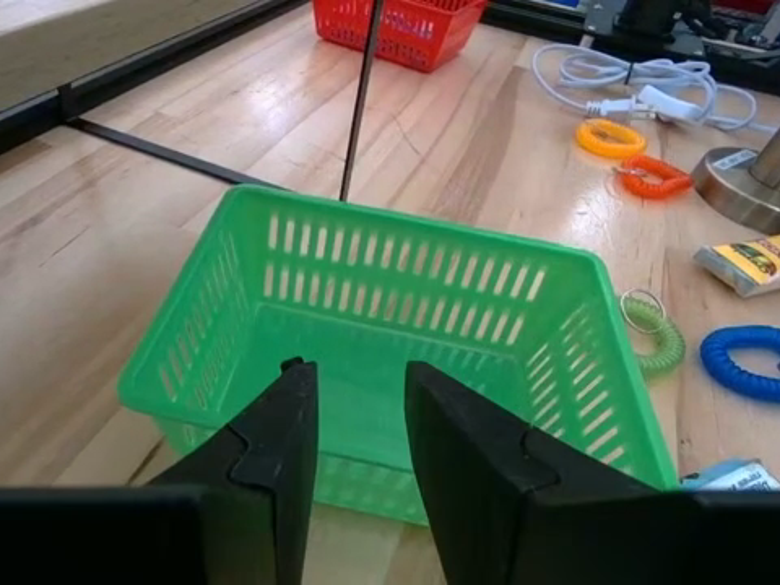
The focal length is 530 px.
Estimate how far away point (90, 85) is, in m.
0.383
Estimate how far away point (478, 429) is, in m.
0.073
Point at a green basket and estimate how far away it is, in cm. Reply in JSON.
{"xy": [346, 285], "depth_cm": 23.7}
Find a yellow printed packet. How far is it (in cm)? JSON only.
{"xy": [775, 262], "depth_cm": 29.0}
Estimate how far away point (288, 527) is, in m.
0.070
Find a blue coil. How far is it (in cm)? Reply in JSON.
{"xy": [758, 387], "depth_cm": 23.9}
